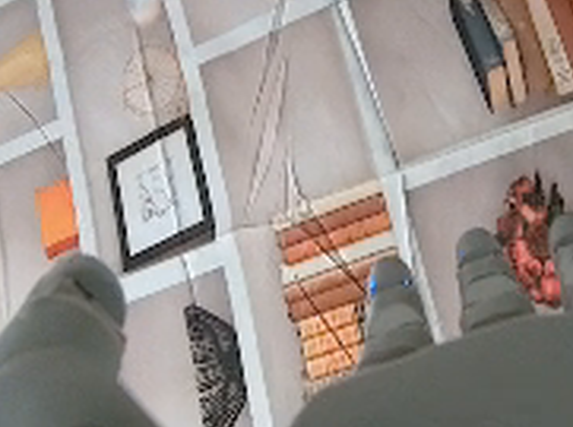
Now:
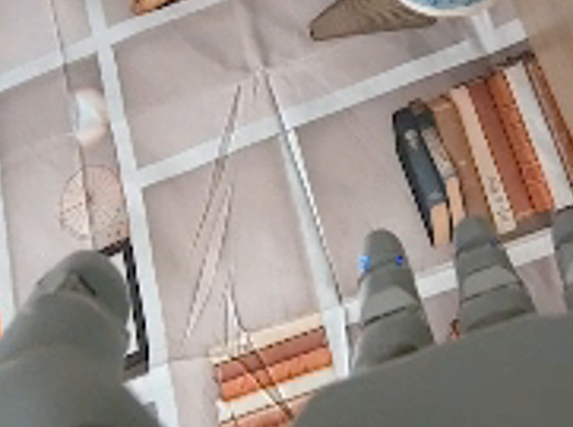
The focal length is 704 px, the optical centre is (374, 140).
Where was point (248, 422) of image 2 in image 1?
[311, 284]
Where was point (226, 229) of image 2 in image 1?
[282, 102]
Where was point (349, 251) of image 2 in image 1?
[406, 118]
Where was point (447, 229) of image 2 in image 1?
[505, 92]
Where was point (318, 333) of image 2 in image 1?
[375, 200]
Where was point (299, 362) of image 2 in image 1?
[359, 226]
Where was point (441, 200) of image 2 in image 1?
[498, 64]
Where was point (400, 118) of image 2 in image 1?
out of view
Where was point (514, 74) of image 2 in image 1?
out of view
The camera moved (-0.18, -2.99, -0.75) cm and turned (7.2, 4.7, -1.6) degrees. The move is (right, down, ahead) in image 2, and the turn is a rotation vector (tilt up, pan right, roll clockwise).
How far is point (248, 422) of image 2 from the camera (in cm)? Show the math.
Same point in image 1: (311, 284)
Lens distortion: small, but non-square pixels can throw off triangulation
Estimated depth ~ 57.5 cm
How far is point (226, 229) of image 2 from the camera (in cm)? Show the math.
Same point in image 1: (282, 102)
Lens distortion: small, but non-square pixels can throw off triangulation
Estimated depth ~ 63.1 cm
